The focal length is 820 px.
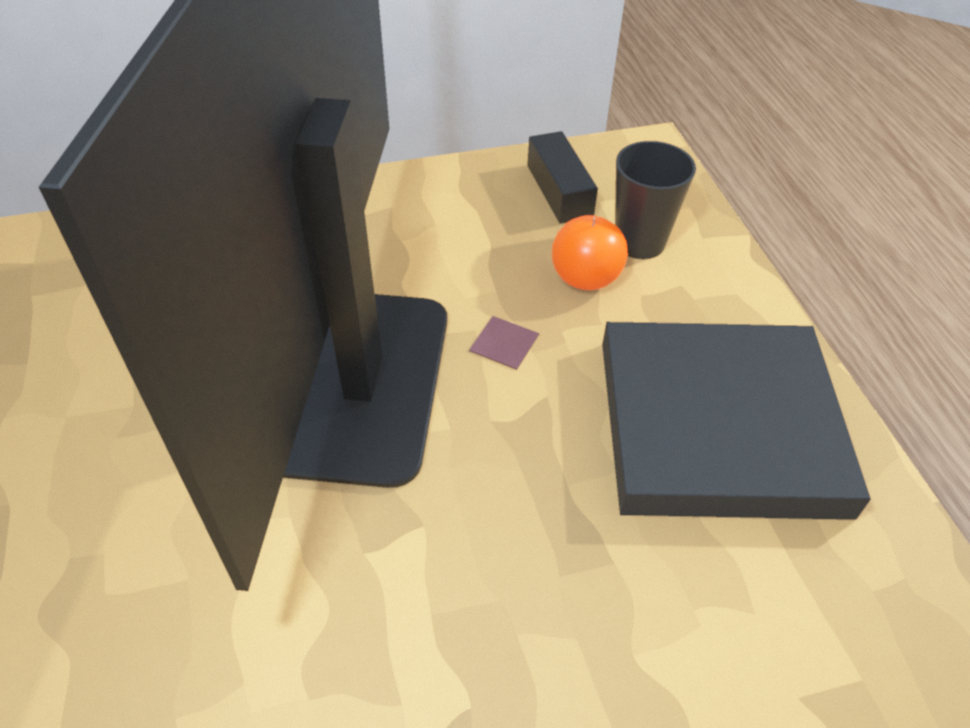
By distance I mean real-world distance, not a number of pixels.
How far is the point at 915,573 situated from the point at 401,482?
417 millimetres

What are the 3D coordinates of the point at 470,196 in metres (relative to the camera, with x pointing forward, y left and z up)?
(0.948, 0.017, 0.192)

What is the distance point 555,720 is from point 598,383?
1.012ft

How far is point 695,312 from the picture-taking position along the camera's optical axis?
0.833 metres

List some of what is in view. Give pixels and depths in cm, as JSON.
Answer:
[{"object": "monitor", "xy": [252, 256], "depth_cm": 47.8}, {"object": "block", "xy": [561, 176], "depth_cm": 90.5}]

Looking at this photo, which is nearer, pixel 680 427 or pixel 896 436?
pixel 680 427

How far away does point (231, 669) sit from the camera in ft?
1.949

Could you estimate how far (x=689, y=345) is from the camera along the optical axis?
0.758 m

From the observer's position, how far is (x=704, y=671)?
59.8 cm

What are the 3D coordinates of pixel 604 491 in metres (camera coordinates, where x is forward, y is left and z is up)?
(0.695, -0.101, -0.107)

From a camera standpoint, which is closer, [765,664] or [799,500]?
[765,664]

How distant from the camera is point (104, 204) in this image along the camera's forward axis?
0.312 metres

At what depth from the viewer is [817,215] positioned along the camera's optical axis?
1.900 meters

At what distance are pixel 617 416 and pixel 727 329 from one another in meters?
0.153

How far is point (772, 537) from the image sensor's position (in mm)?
669

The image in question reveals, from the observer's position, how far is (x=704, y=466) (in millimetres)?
672

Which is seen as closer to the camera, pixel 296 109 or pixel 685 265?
pixel 296 109

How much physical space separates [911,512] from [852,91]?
189.5 centimetres
